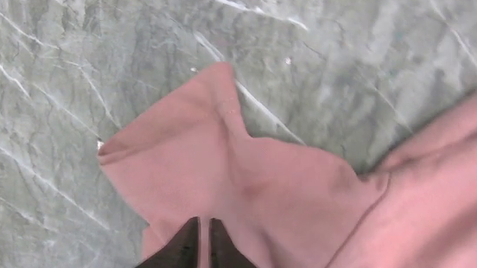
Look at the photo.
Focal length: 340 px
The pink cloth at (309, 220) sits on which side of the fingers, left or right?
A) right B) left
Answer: A)
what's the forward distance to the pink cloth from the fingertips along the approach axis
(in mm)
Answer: 20 mm
